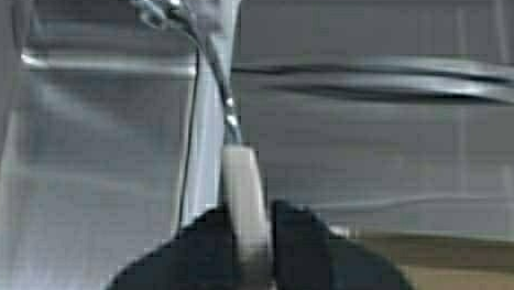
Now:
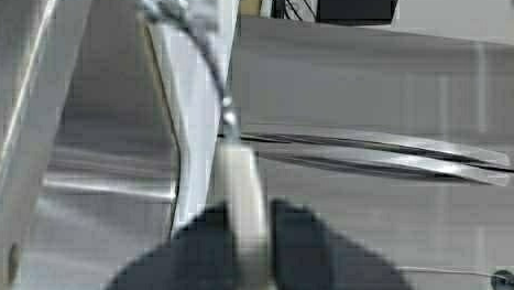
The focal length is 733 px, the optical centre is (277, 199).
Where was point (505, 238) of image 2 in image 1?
out of view
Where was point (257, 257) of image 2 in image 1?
moved
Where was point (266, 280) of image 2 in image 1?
moved
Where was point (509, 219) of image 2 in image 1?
out of view
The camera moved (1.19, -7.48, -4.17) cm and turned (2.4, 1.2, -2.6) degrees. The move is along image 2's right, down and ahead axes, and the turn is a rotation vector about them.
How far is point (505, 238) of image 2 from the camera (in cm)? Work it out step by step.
Match in image 1: out of view, so can't triangulate
Depth: about 146.3 cm
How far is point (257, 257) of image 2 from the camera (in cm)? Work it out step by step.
Match in image 1: it moved, so can't triangulate
Depth: about 11.7 cm
